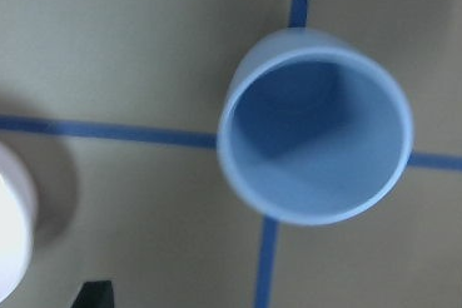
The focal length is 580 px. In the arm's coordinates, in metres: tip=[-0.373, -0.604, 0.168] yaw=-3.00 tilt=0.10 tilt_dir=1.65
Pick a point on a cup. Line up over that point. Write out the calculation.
Cup: pixel (316, 130)
Going straight down, the gripper lands at: (265, 116)
Error right in the picture ≈ 0.028 m
Error up in the picture ≈ -0.004 m
Picture right, in the arm's axes = (cos(yaw), sin(yaw)) = (cos(-3.00), sin(-3.00)) = (-0.990, -0.141)
Picture up, in the arm's axes = (-sin(yaw), cos(yaw)) = (0.141, -0.990)
Move = error right * picture right + error up * picture up = 0.028 * (-0.990, -0.141) + (-0.004) * (0.141, -0.990) = (-0.028, 0.000) m
Goal = tip + move = (-0.373, -0.604) + (-0.028, 0.000) = (-0.401, -0.604) m
Distance to move = sqrt((-0.028)^2 + 0.000^2) = 0.028 m
Lined up already (within 0.02 m)? 0.028 >= 0.02, so no
